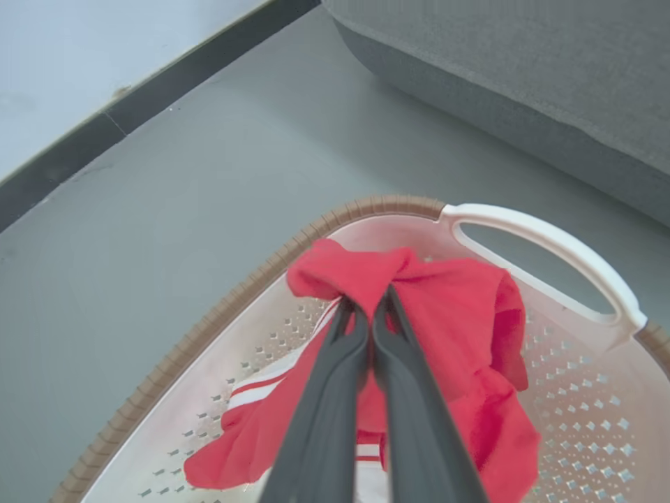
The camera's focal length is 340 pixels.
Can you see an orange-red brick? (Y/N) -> N.
What depth would a depth sensor at the camera report for the grey seat located at (628, 105)? Use a full sentence. -> The grey seat located at (628, 105) has a depth from the camera of 0.211 metres.
Can you see the cream perforated basket? (Y/N) -> Y.
Where in the image do you see the dark baseboard, and how far from the camera (in meters)? -> (70, 153), 0.534 metres
Give the depth of point (251, 126) relative to the camera. Use a full sentence. -> From the viewpoint of this photo, point (251, 126) is 0.555 metres away.
